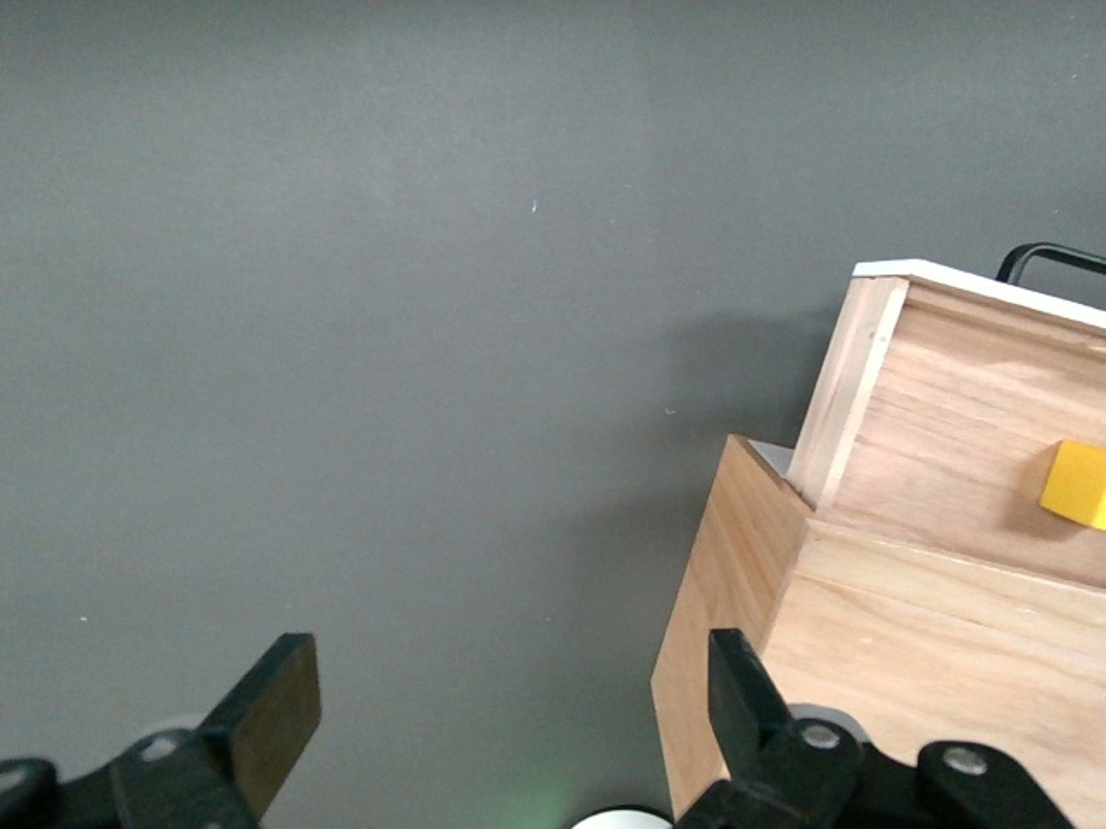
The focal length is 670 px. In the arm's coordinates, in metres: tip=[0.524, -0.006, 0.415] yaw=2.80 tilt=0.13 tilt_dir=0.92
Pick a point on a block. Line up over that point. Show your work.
Block: pixel (1075, 486)
Where the gripper would land: (565, 391)
Gap right in the image ≈ 0.330 m
Gap up in the image ≈ -0.039 m
Image right, in the arm's axes = (cos(yaw), sin(yaw)) = (cos(2.80), sin(2.80)) = (-0.942, 0.335)
Image up, in the arm's axes = (-sin(yaw), cos(yaw)) = (-0.335, -0.942)
Move = gap right × image right + gap up × image up = 0.330 × (-0.942, 0.335) + (-0.039) × (-0.335, -0.942) = (-0.298, 0.147) m
New position = tip + move = (0.524, -0.006) + (-0.298, 0.147) = (0.226, 0.141) m
Distance to move = √((-0.298)² + 0.147²) = 0.332 m
Already lined up (within 0.02 m)? 0.332 ≥ 0.02, so no
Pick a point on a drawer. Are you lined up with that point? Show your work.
Drawer: pixel (966, 408)
Where the gripper would land: (565, 391)
Gap right in the image ≈ 0.274 m
Gap up in the image ≈ 0.006 m, ignoring height (the point only appears below the landing spot because of the viewpoint)
Image right, in the arm's axes = (cos(yaw), sin(yaw)) = (cos(2.80), sin(2.80)) = (-0.942, 0.335)
Image up, in the arm's axes = (-sin(yaw), cos(yaw)) = (-0.335, -0.942)
Move = gap right × image right + gap up × image up = 0.274 × (-0.942, 0.335) + 0.006 × (-0.335, -0.942) = (-0.260, 0.086) m
New position = tip + move = (0.524, -0.006) + (-0.260, 0.086) = (0.264, 0.080) m
Distance to move = √((-0.260)² + 0.086²) = 0.274 m
Lined up (within 0.02 m)? 0.274 ≥ 0.02, so no
